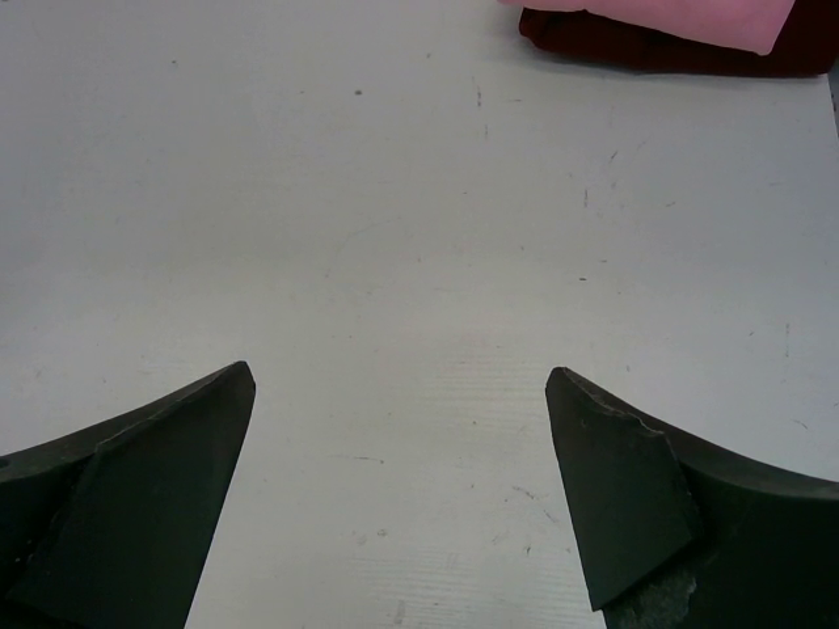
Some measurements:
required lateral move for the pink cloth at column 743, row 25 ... right
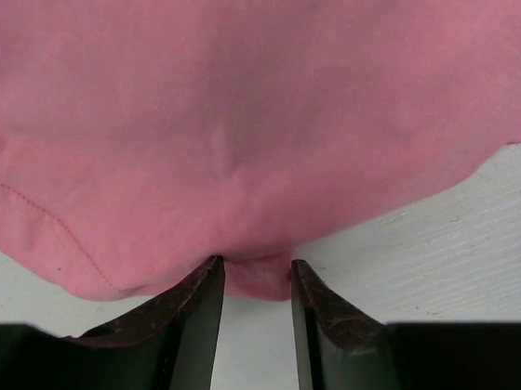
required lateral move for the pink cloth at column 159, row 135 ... left
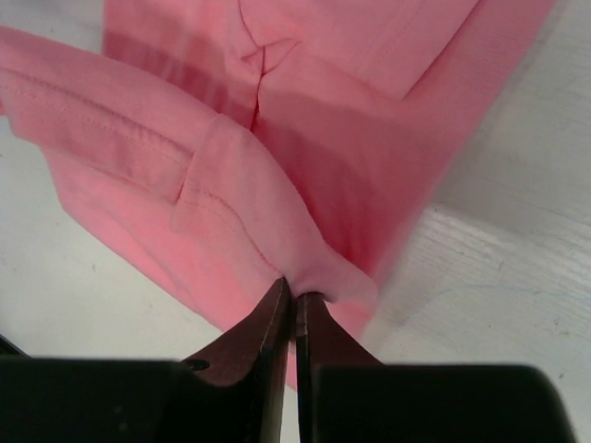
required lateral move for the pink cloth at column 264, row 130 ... left
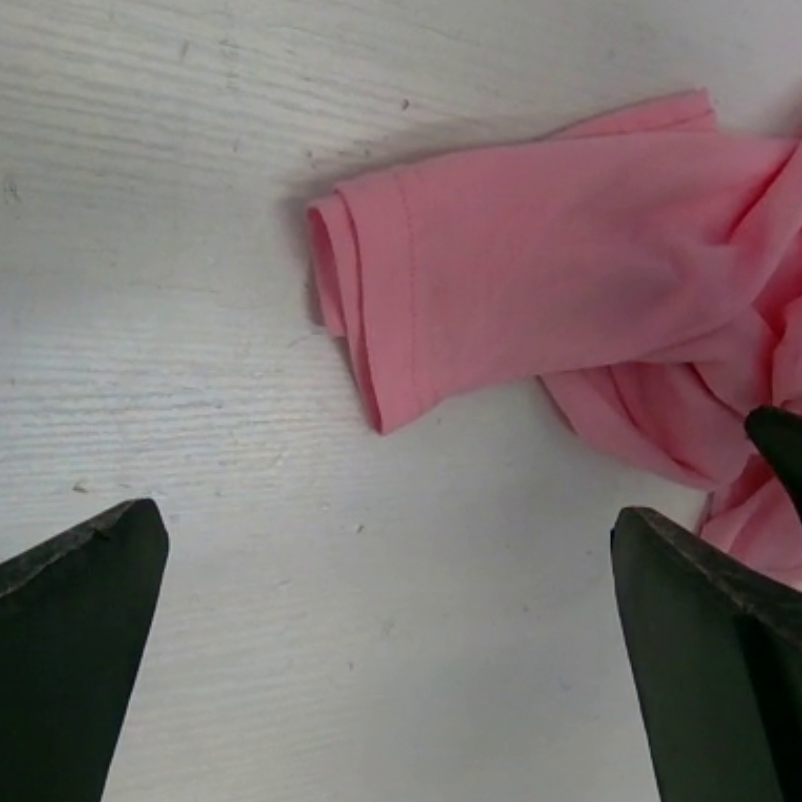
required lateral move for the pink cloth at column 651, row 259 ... right
